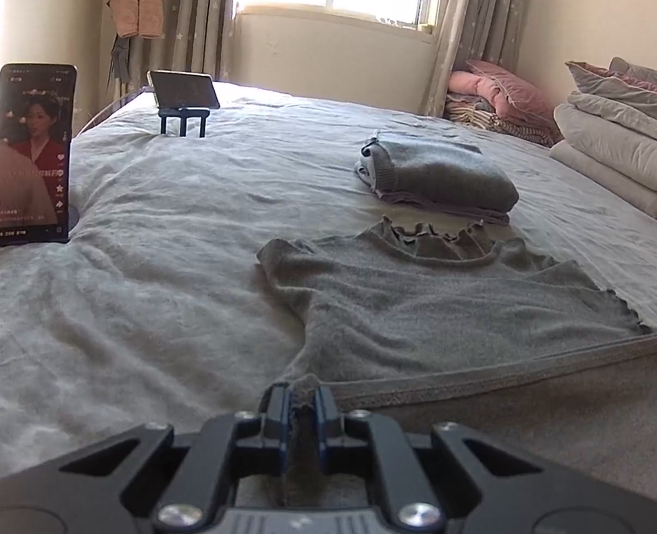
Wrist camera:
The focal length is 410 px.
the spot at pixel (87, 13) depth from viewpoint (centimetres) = 162.8
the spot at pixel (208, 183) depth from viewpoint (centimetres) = 41.9
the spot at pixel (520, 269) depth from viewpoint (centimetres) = 38.2
